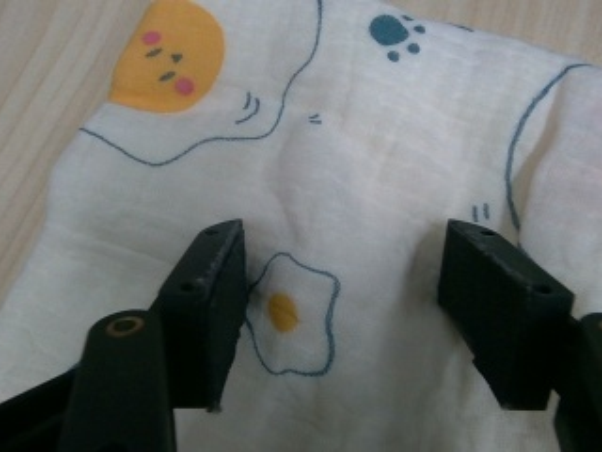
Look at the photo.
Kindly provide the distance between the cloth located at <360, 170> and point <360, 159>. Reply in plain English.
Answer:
The distance is about 0.3 cm.
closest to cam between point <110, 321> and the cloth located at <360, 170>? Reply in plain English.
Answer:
Point <110, 321> is closer.
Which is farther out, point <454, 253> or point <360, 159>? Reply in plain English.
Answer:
The farther one is point <360, 159>.
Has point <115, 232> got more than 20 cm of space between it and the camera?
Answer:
no
